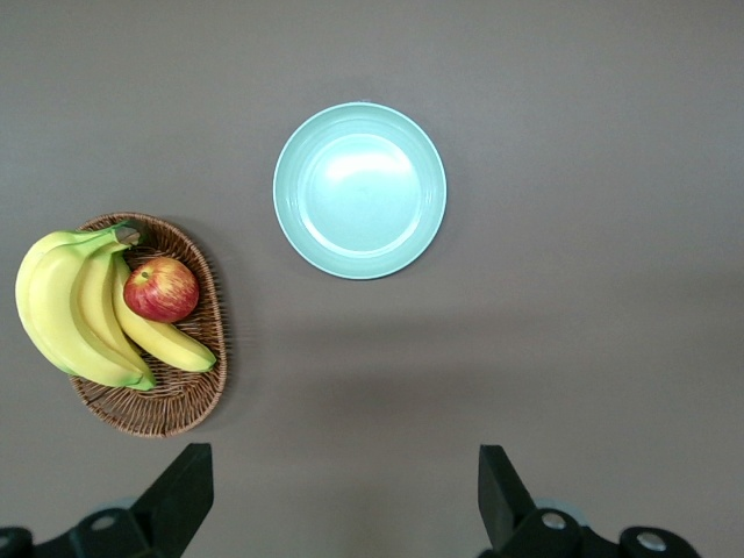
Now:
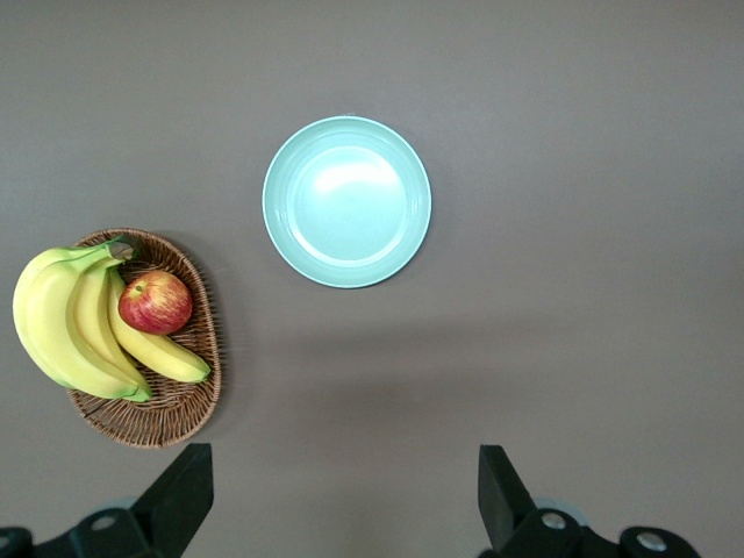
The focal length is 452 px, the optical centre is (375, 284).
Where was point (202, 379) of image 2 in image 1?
[207, 369]
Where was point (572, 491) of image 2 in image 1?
[580, 490]
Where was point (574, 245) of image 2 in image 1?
[591, 241]
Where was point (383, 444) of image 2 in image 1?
[389, 439]
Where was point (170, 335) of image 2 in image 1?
[175, 323]
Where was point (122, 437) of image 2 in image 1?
[125, 426]
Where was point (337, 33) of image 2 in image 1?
[354, 16]
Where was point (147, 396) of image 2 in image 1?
[150, 385]
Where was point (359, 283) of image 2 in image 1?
[370, 274]
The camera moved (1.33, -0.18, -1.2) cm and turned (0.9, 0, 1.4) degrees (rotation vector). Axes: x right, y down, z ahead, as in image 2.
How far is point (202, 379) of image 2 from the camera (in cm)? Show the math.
Same point in image 1: (207, 369)
Lens distortion: small
Corrected for the turn = (207, 369) rotated by (-0.9, 0, -1.4) degrees = (209, 380)
Disparity in x = 209 - 202 = 7 px, too small to triangulate
Estimated depth: about 55.7 cm
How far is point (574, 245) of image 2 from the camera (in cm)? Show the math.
Same point in image 1: (591, 241)
Lens distortion: small
Corrected for the turn = (591, 241) rotated by (-0.9, 0, -1.4) degrees = (590, 243)
Disparity in x = 590 - 574 = 16 px
Pixels from centre = 590 - 375 = 215 px
Depth = (focal length * move right - pixels from centre * move ahead) / disparity = (452 * 1.33 - 215 * (-1.2)) / 16 = (601.16 - (-258)) / 16 = 859.16 / 16 = 53.7 cm
